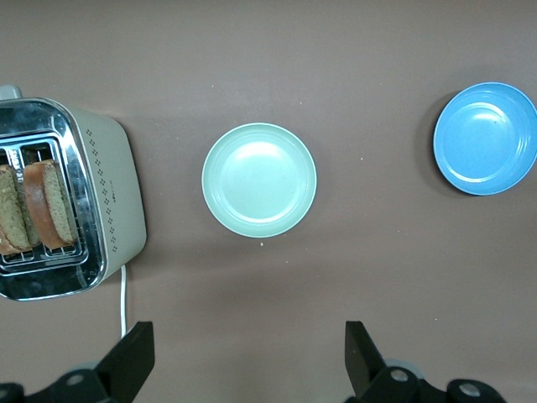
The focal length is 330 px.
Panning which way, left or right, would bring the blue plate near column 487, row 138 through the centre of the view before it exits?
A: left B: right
B
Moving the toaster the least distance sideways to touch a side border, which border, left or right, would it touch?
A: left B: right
A
